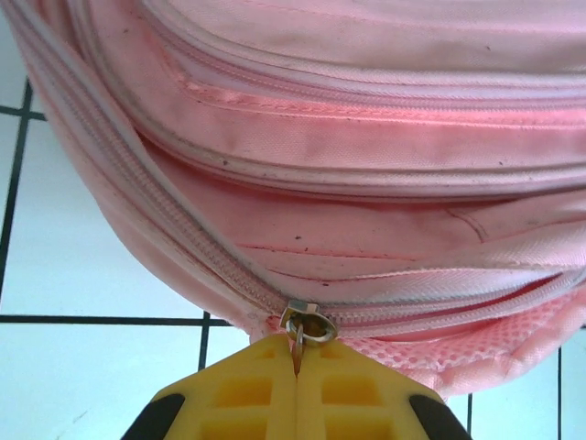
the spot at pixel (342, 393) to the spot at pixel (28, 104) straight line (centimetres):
20
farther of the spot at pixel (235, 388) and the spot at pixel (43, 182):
spot at pixel (43, 182)
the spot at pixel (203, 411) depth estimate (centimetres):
6
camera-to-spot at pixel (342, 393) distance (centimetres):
7
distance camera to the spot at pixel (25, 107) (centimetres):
18
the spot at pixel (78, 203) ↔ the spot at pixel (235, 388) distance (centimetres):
16
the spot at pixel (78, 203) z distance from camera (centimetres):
18
